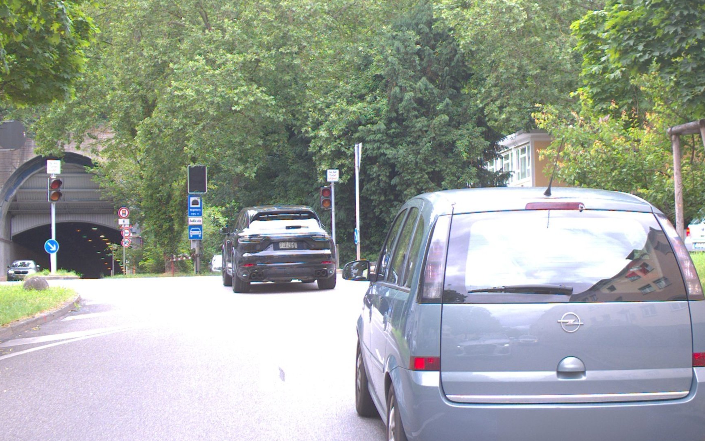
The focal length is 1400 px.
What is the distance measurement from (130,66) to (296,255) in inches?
1269

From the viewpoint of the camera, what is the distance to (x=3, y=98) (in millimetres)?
22555

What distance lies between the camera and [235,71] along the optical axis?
4840cm

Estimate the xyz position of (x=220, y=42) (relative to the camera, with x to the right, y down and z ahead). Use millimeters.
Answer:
(-4725, -6307, 50224)

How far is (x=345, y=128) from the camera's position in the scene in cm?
4890

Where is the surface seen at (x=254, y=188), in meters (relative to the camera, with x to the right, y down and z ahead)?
(-3.82, -1.23, 54.39)

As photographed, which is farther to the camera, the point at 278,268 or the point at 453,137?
the point at 453,137

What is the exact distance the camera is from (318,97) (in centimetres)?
5021

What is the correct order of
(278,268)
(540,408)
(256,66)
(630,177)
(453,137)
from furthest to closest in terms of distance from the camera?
(256,66) > (453,137) > (278,268) > (630,177) > (540,408)

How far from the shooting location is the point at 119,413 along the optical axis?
33.9ft

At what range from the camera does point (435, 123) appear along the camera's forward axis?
46780 millimetres

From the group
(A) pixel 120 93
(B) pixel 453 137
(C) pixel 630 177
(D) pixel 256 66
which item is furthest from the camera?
(A) pixel 120 93

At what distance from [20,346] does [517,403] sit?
10141mm

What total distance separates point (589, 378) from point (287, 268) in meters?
19.7

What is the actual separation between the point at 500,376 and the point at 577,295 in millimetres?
639

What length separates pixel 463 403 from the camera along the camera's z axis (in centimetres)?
623

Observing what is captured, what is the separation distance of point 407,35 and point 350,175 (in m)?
5.69

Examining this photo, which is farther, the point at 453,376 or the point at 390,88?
the point at 390,88

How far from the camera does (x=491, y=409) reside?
20.5 ft

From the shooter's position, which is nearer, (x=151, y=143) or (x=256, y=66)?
(x=256, y=66)

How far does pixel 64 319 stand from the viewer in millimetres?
19973

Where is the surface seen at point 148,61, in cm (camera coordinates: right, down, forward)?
(-834, -644, 5728)

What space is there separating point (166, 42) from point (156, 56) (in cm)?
68
